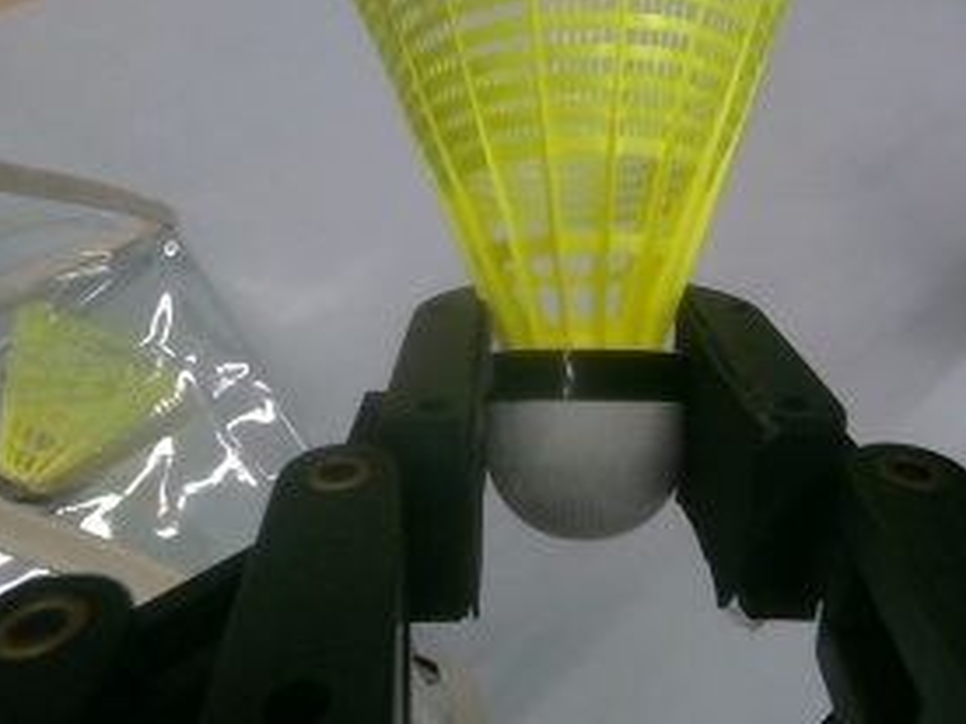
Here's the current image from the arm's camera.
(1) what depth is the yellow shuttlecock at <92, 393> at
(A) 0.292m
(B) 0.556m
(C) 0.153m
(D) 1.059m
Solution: A
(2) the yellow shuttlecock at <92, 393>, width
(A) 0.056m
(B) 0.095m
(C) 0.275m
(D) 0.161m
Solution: A
